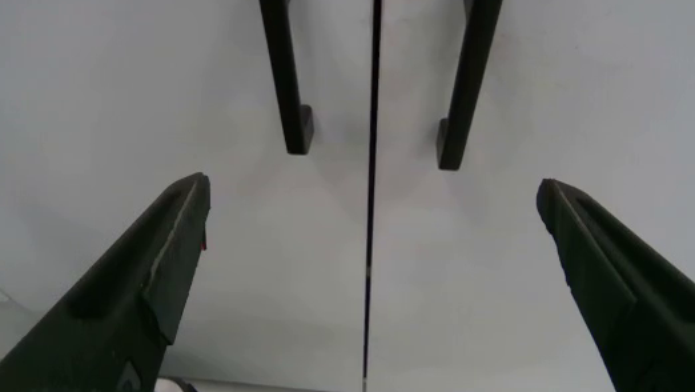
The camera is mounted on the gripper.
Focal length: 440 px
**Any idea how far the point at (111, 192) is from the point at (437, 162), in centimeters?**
21.9

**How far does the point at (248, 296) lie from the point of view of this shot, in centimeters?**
38.3

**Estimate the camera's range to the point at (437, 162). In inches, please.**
9.5

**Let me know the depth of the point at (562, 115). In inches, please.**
8.3

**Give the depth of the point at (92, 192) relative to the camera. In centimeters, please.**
30.0

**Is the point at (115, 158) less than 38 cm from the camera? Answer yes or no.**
Yes.

